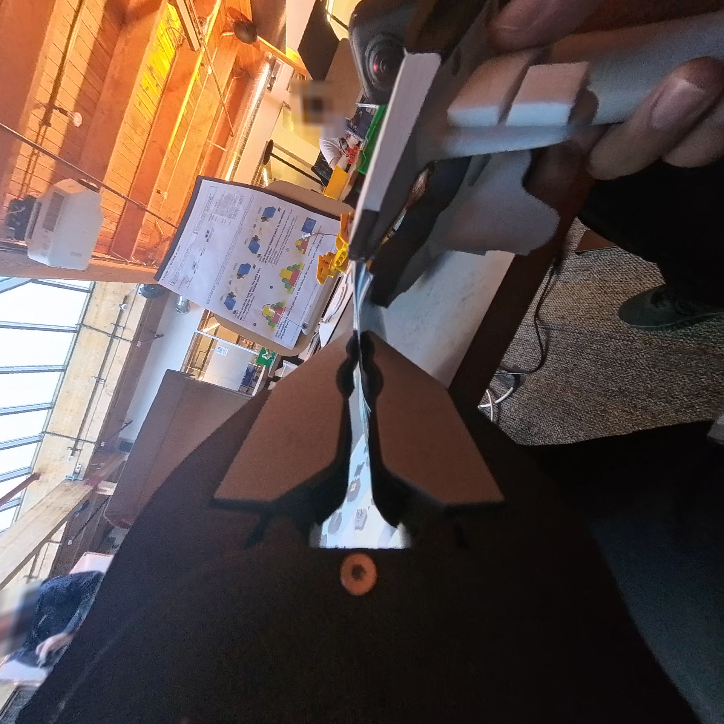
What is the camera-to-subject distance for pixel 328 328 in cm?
76.6

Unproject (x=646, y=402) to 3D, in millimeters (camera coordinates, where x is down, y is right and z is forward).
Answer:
(92, 644, 689)

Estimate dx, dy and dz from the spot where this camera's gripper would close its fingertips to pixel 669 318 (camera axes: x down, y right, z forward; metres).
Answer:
(-0.079, 0.668, 0.507)

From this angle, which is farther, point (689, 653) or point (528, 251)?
point (689, 653)

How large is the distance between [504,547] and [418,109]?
0.12 m

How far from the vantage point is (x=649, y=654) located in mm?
45

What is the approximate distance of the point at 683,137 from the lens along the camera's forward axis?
0.358 feet

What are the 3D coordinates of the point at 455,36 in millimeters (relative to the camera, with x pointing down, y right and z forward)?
(-99, 28, 92)

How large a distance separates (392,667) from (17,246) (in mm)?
4057

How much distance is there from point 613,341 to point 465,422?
0.96 m

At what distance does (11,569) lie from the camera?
4391mm

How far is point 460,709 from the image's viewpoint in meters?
0.04

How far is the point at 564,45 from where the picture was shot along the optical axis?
0.375ft

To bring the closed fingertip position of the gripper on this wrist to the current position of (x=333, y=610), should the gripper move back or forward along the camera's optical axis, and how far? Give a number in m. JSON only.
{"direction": "back", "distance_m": 0.107}

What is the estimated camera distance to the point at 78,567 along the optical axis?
236.1 cm

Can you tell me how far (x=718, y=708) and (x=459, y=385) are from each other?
18.6cm

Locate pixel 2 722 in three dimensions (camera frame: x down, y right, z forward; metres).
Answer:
(3.705, -3.698, 3.124)

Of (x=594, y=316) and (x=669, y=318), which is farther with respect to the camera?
(x=594, y=316)

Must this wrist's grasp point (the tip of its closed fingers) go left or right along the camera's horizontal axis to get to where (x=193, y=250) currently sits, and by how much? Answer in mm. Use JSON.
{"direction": "left", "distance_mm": 403}

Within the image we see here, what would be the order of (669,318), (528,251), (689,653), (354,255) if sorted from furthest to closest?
(669,318) → (689,653) → (528,251) → (354,255)

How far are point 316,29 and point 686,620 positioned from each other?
243.3cm

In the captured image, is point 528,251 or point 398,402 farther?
point 528,251

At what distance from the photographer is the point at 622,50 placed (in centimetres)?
10.7

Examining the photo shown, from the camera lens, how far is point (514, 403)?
101.6 centimetres

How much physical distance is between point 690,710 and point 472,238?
0.13 m

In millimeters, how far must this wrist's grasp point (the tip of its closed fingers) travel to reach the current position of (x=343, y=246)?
207

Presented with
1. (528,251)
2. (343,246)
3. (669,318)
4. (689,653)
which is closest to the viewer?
(528,251)
